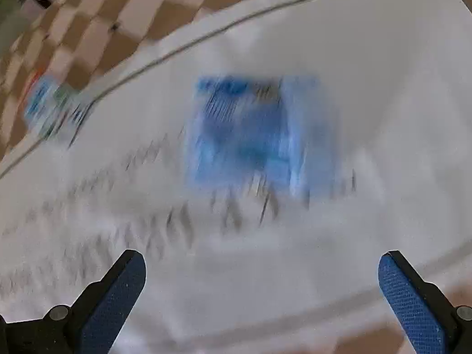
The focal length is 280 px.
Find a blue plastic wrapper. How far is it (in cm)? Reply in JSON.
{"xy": [257, 133], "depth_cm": 17.2}
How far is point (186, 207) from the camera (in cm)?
19.3
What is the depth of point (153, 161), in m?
0.20
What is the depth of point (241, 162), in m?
0.17
